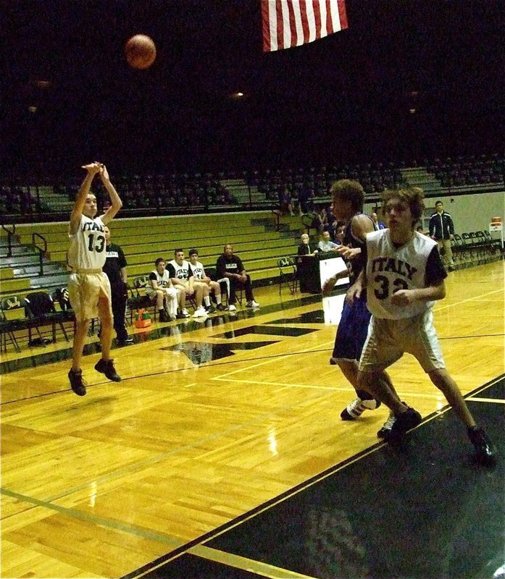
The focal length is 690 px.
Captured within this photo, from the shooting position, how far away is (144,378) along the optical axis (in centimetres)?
660

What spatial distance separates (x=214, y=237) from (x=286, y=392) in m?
12.0

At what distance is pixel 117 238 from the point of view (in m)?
15.3

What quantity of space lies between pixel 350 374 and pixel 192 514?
1.61 metres

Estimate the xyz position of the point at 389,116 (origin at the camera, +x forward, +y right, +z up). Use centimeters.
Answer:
(2292, 457, 577)

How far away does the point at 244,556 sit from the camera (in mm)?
2725

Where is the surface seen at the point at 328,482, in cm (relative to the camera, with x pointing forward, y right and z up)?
(348, 39, -98)

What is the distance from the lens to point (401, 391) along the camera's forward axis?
5.23 m

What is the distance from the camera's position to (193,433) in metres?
4.62

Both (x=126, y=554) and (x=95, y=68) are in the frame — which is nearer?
(x=126, y=554)

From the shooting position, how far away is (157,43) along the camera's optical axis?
599 inches

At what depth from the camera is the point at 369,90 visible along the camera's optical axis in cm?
2044

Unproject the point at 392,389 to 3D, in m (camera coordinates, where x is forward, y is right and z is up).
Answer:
(4.10, 0.83, -0.59)

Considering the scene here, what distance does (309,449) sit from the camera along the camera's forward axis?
4066 mm

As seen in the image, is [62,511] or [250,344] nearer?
[62,511]

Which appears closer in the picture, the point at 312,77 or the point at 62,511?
the point at 62,511

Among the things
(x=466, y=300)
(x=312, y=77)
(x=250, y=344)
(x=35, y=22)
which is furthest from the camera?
(x=312, y=77)

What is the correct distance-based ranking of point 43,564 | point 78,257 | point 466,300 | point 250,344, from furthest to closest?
point 466,300
point 250,344
point 78,257
point 43,564

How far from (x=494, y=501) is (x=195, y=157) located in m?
17.8

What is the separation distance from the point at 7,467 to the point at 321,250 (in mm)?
10356

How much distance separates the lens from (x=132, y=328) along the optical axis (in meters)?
10.6

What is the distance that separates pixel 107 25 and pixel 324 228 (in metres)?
6.47

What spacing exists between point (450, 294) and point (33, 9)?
884 cm
